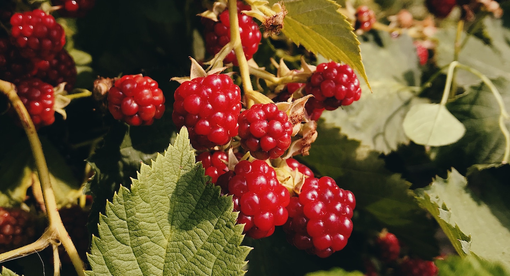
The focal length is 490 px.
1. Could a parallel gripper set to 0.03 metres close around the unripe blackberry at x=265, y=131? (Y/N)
Y
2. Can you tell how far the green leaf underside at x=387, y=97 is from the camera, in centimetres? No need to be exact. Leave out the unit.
21
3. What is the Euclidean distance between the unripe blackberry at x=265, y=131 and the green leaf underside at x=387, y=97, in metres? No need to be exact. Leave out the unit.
0.11
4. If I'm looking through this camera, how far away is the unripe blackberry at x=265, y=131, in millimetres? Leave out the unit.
110
